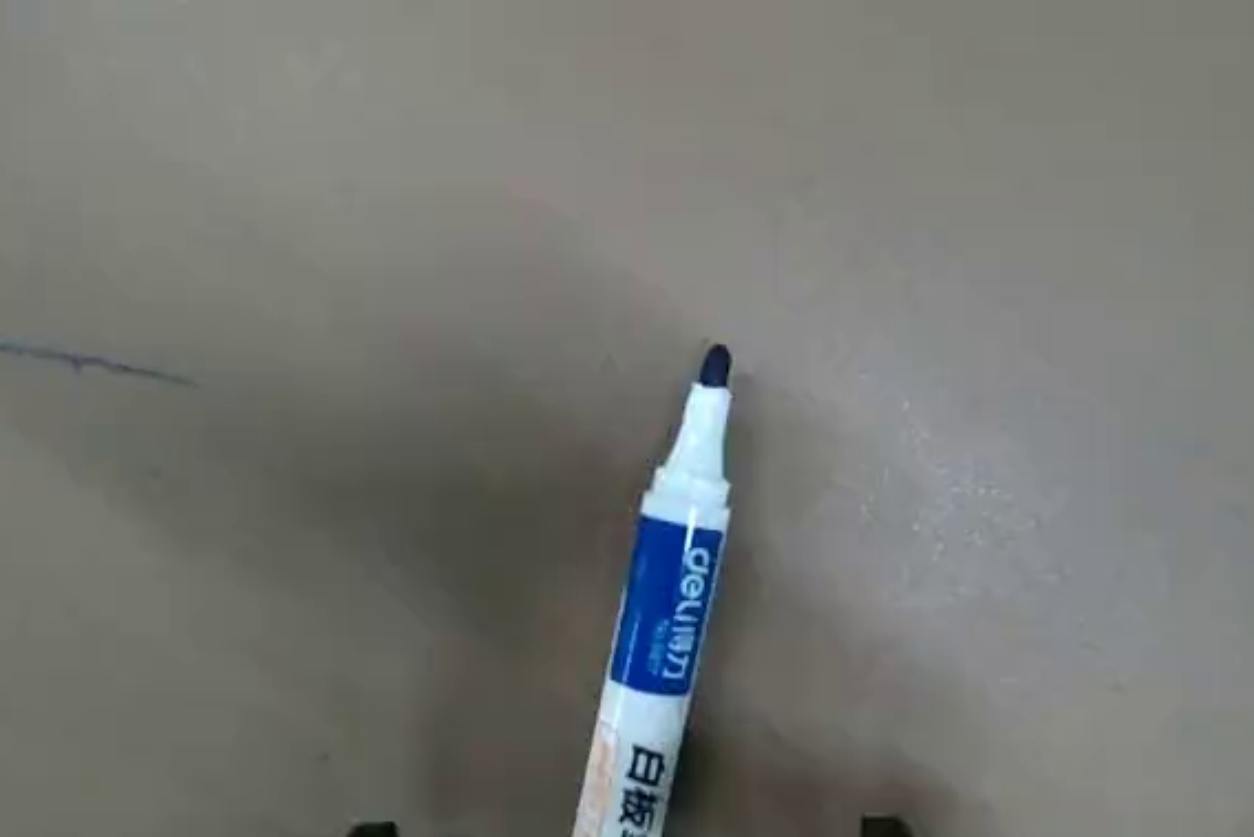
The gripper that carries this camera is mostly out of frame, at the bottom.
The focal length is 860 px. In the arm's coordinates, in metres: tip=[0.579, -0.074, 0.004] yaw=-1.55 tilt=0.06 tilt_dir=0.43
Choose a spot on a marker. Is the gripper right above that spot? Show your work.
Marker: pixel (650, 707)
Where the gripper would land: (638, 833)
Gap right in the picture ≈ 0.004 m
Gap up in the picture ≈ 0.027 m
Picture right, in the arm's axes = (cos(yaw), sin(yaw)) = (cos(-1.55), sin(-1.55)) = (0.021, -1.000)
Picture up, in the arm's axes = (-sin(yaw), cos(yaw)) = (1.000, 0.021)
Move = gap right × picture right + gap up × picture up = 0.004 × (0.021, -1.000) + 0.027 × (1.000, 0.021) = (0.027, -0.003) m
Goal = tip + move = (0.579, -0.074) + (0.027, -0.003) = (0.606, -0.077) m
Distance to move = √(0.027² + (-0.003)²) = 0.027 m
Lined up (within 0.02 m)? 0.027 ≥ 0.02, so no
